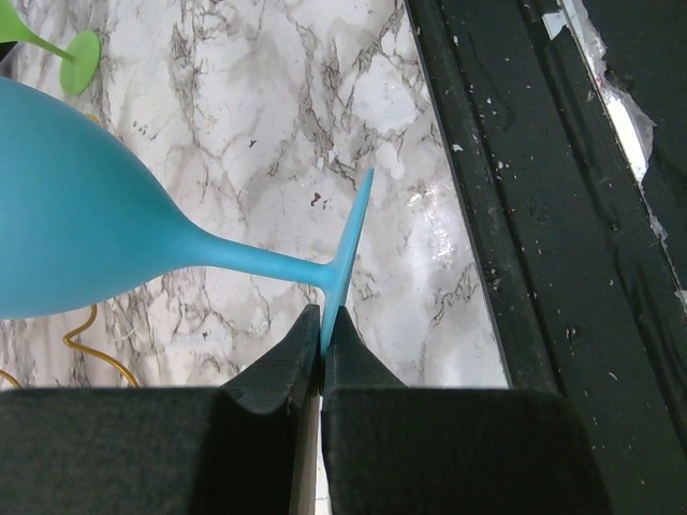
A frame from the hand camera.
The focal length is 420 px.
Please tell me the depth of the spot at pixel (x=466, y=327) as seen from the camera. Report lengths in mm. That's 235 millimetres.
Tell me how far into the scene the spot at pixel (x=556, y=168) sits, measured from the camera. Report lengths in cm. Estimated at 22.3 centimetres.
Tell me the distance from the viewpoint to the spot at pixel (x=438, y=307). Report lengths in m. It's 0.243 metres away.
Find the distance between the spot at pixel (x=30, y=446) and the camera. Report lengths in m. 0.031 metres.
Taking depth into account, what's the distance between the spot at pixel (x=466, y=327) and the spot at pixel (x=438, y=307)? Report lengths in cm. It's about 1.9 centimetres.
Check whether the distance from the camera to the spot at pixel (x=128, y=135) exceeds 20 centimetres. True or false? true
